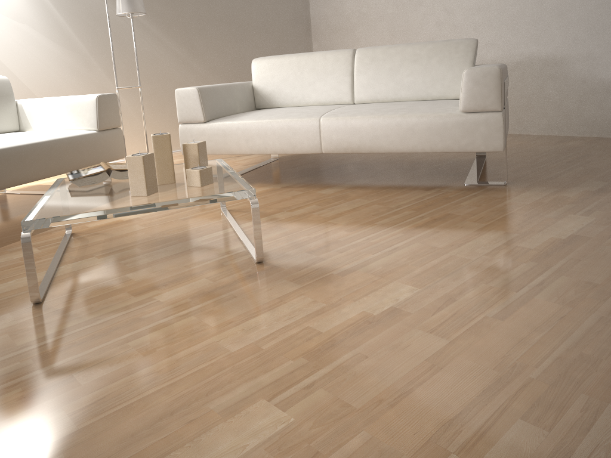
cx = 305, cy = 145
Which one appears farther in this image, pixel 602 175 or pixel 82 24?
pixel 82 24

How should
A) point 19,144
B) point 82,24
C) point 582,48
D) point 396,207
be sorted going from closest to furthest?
point 396,207 < point 19,144 < point 582,48 < point 82,24

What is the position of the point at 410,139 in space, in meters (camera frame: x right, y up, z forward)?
(0.50, 0.03, 2.52)

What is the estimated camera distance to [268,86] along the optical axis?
3.45 meters

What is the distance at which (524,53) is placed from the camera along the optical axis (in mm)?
4004

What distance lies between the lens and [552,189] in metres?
2.38

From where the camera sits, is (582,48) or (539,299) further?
(582,48)

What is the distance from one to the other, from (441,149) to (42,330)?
1793mm

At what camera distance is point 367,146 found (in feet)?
8.56

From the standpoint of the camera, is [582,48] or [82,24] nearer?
[582,48]

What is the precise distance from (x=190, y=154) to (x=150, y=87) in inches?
106

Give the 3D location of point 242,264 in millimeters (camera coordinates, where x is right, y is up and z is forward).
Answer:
(-210, -396, 1739)

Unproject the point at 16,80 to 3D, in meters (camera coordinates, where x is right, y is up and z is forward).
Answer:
(-2.07, 0.46, 3.74)

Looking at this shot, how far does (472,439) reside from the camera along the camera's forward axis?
86cm

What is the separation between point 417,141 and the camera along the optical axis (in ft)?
8.23

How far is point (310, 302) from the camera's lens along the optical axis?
1414mm

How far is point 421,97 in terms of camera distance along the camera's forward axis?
307cm

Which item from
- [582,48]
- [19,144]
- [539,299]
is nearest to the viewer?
[539,299]

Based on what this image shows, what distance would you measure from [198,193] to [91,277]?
0.45m

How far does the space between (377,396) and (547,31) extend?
3.56 metres

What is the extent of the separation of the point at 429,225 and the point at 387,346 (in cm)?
90

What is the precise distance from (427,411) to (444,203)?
143 cm

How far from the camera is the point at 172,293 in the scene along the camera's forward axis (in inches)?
60.8
